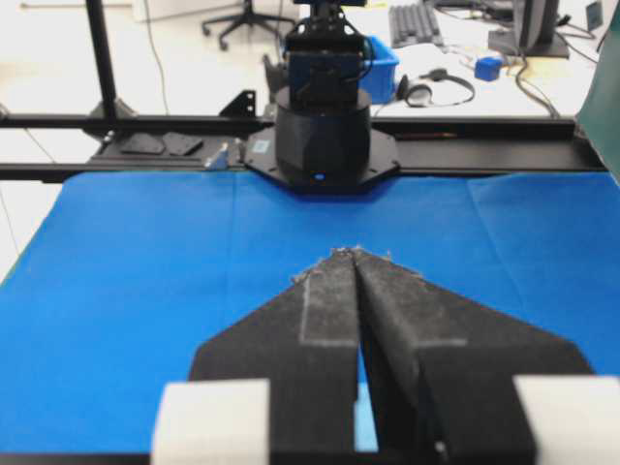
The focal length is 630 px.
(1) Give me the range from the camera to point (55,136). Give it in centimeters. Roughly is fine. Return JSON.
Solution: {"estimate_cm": 94}
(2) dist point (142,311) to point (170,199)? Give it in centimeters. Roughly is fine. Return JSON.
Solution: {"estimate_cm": 22}
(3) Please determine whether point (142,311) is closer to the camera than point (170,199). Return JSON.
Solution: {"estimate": true}
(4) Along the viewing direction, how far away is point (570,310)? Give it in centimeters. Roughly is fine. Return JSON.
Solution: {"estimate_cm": 59}
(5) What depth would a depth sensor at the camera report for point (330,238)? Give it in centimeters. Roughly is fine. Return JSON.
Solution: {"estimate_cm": 69}
